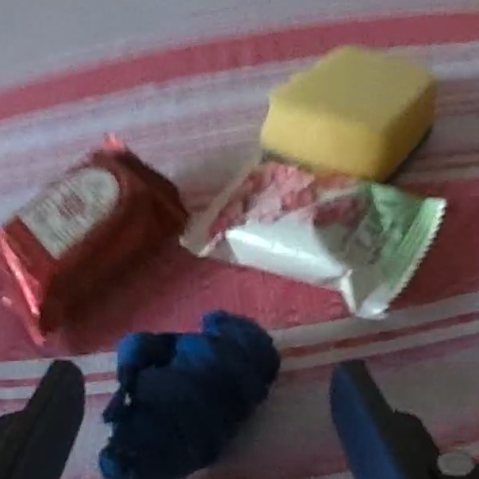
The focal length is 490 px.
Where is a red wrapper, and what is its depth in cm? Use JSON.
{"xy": [113, 208], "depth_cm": 16.1}
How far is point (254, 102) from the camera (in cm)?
24.1
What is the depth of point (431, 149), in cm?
19.4
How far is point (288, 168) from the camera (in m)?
0.18
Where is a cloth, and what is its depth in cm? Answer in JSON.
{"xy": [188, 391], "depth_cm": 11.6}
